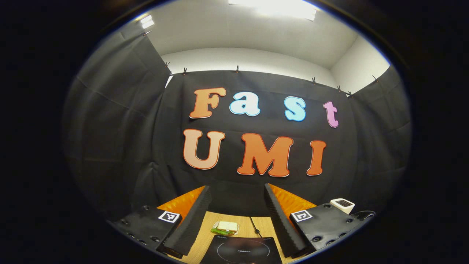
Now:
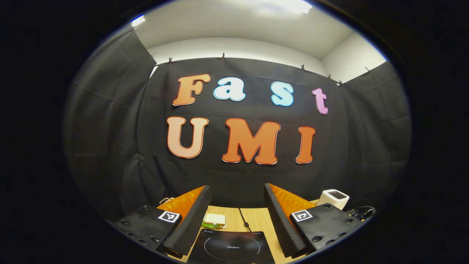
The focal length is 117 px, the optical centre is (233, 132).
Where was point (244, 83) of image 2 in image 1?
[258, 98]
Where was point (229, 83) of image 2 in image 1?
[244, 97]
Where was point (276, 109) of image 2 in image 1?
[289, 124]
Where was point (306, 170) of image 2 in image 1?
[316, 182]
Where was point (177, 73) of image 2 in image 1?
[193, 84]
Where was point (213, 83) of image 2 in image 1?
[229, 97]
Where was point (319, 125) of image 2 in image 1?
[330, 138]
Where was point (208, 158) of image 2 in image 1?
[223, 170]
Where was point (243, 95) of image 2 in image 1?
[258, 110]
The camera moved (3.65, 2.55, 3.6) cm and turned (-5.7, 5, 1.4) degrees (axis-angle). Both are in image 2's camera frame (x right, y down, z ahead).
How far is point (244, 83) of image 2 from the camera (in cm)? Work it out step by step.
Same point in image 1: (258, 98)
Lens distortion: too large to triangulate
Depth by eye ≈ 80.3 cm
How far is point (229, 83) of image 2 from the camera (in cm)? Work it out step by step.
Same point in image 1: (244, 97)
Lens distortion: too large to triangulate
Depth by eye ≈ 81.7 cm
